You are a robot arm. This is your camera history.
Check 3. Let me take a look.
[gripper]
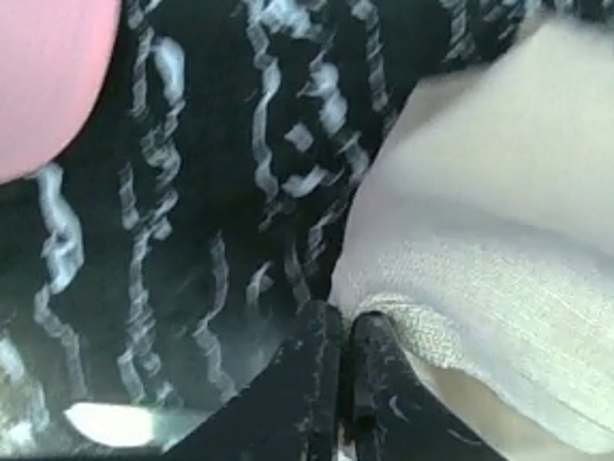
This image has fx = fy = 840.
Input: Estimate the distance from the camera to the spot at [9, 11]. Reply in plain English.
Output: Roughly 316mm from the viewpoint.
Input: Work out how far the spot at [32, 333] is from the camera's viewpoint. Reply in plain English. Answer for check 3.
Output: Roughly 356mm from the viewpoint.
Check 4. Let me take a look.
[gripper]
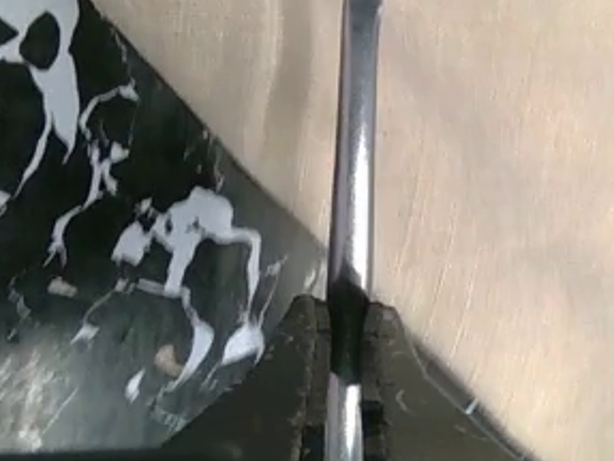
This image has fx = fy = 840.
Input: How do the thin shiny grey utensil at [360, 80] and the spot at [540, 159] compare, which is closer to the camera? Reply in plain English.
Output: The thin shiny grey utensil at [360, 80] is closest.
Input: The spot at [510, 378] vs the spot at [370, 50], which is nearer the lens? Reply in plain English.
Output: The spot at [370, 50] is the nearer one.
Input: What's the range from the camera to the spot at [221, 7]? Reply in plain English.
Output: I'd estimate 157mm.
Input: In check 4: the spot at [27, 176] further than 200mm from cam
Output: No.
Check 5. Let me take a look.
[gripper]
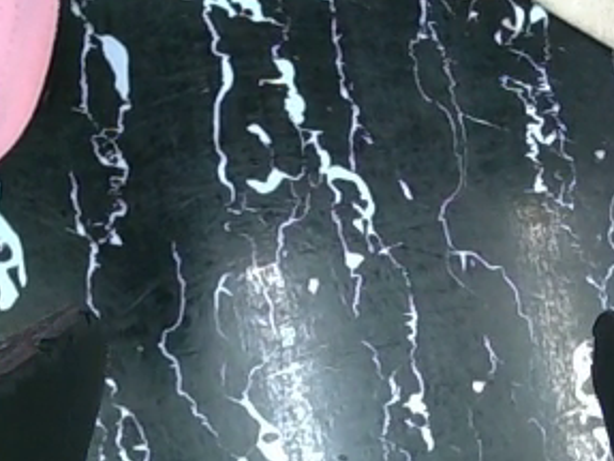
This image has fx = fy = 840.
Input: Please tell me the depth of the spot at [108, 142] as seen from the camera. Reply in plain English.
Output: Somewhere near 340mm.
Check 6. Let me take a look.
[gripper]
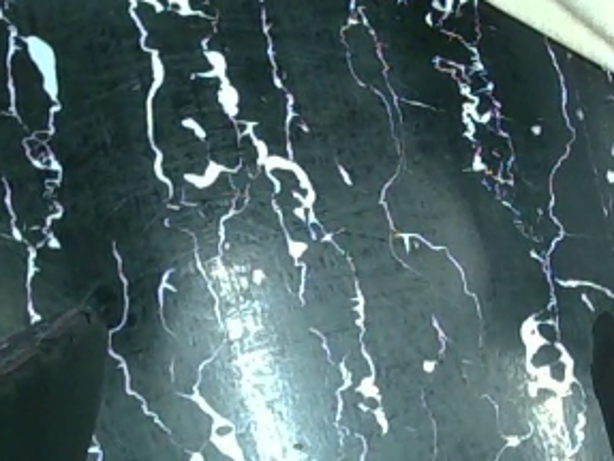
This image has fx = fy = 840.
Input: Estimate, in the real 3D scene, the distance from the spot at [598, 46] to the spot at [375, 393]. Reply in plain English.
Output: Somewhere around 206mm.
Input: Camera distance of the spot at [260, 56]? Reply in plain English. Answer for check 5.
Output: Estimated at 356mm.
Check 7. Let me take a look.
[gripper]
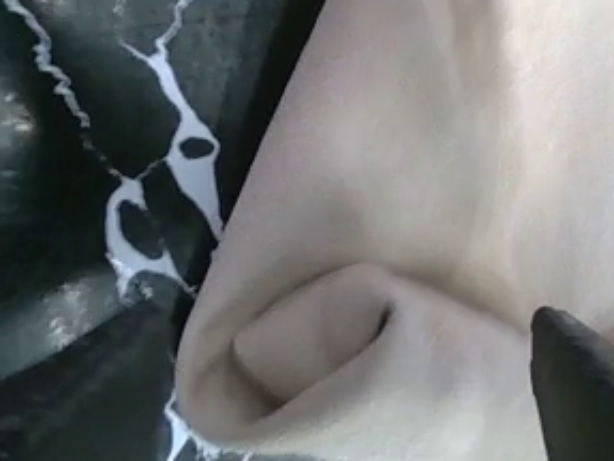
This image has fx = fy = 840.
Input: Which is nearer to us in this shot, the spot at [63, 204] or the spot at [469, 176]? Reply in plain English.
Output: The closer one is the spot at [63, 204].
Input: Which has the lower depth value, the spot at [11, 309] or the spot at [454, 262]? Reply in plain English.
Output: Looks like the spot at [11, 309].
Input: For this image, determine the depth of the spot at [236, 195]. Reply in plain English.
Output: Its depth is about 176mm.
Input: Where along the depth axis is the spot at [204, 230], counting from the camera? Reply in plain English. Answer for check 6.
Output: Depth: 355mm.
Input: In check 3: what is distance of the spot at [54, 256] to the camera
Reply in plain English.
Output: 358mm.
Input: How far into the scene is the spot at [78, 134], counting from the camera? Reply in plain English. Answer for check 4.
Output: It's about 156mm away.
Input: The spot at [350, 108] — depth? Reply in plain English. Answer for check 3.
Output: The spot at [350, 108] sits about 383mm away.
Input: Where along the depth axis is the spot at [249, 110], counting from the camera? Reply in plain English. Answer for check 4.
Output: Roughly 165mm.
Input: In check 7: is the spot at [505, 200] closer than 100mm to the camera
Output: No.
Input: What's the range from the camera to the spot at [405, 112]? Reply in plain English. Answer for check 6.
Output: I'd say 383mm.
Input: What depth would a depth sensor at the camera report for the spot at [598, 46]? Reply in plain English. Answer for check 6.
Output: 410mm from the camera.
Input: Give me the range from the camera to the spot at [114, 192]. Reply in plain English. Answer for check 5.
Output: Looks like 341mm.
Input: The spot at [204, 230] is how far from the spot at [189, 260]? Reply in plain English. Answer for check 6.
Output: Roughly 14mm.
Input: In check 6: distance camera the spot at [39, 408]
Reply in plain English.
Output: 119mm from the camera.
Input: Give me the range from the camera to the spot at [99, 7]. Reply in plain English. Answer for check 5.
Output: It's about 340mm away.
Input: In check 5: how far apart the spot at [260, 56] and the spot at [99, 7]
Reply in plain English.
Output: Best guess: 67mm.
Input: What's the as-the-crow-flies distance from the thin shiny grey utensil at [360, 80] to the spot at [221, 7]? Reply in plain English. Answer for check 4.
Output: The distance is about 31mm.
